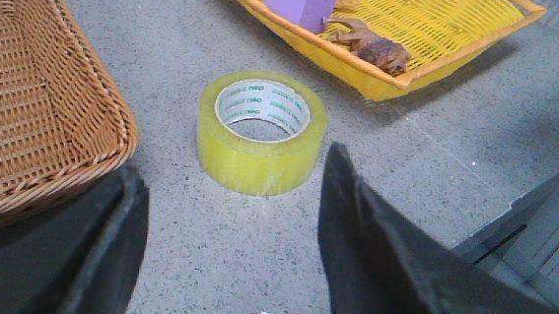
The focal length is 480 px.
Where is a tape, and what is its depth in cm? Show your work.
Position in the image: (250, 165)
Edges: (198, 127), (322, 138)
Size in the image = √((322 − 198)² + (138 − 127)²) = 124 px
Physical size ≈ 10.1 cm
Depth = focal length × physical size / size in the image = 480 × 10.1 / 124 = 39.1 cm
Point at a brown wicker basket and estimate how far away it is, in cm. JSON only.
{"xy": [30, 116], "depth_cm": 42.7}
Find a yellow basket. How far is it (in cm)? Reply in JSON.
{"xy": [426, 1], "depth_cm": 66.1}
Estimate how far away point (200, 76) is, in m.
0.52
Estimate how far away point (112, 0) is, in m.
0.62
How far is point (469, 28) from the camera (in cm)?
61.9
